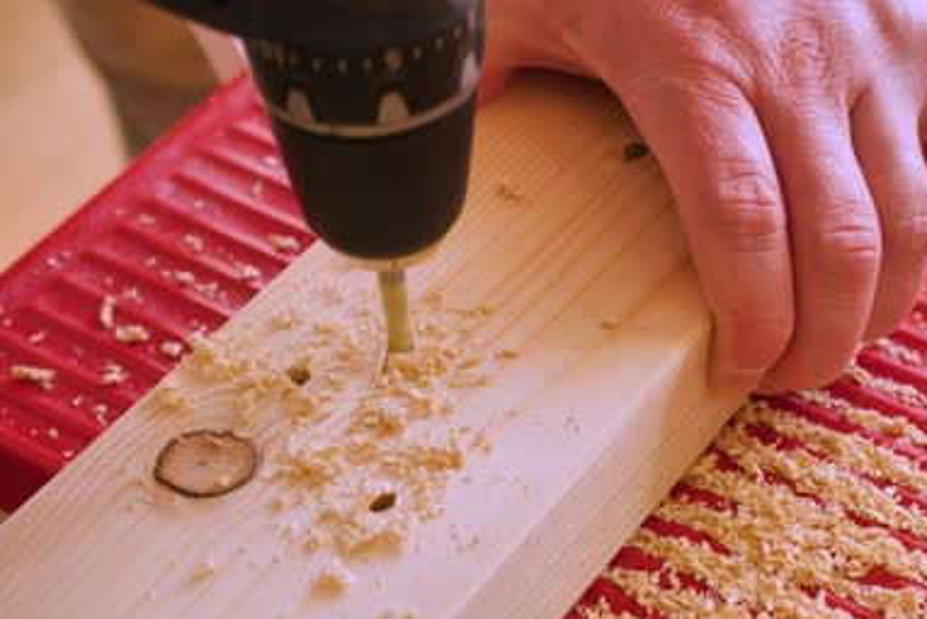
<question>Could you check which is nearer to the camera, the drill bit @ (396, 311) or point (736, 476)?
A) the drill bit @ (396, 311) B) point (736, 476)</question>
<answer>A)</answer>
<question>Compute the depth of point (117, 275) in camera coordinates.
A) 38.7cm B) 141.7cm C) 74.1cm</question>
<answer>C)</answer>
<question>Point (505, 416) or point (379, 110): which one is farther away from the camera?
A) point (505, 416) B) point (379, 110)</question>
<answer>A)</answer>
